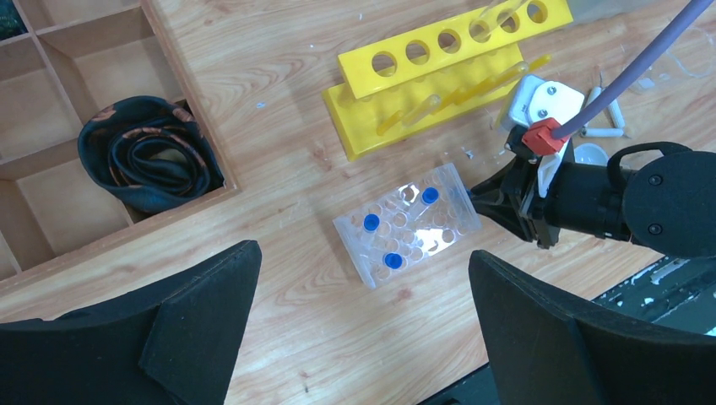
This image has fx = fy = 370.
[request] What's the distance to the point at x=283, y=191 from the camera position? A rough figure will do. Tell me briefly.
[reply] The point at x=283, y=191 has a depth from the camera of 0.37 metres.
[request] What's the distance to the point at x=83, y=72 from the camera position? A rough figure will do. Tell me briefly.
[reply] The point at x=83, y=72 has a depth from the camera of 0.33 metres.
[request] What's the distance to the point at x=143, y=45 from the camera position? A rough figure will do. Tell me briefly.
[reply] The point at x=143, y=45 has a depth from the camera of 0.34 metres.
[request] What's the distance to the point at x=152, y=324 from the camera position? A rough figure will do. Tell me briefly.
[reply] The point at x=152, y=324 has a depth from the camera of 0.08 metres.
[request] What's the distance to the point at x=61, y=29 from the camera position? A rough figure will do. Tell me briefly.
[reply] The point at x=61, y=29 has a depth from the camera of 0.29 metres.
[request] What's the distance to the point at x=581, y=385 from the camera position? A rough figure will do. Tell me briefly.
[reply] The point at x=581, y=385 has a depth from the camera of 0.07 metres.
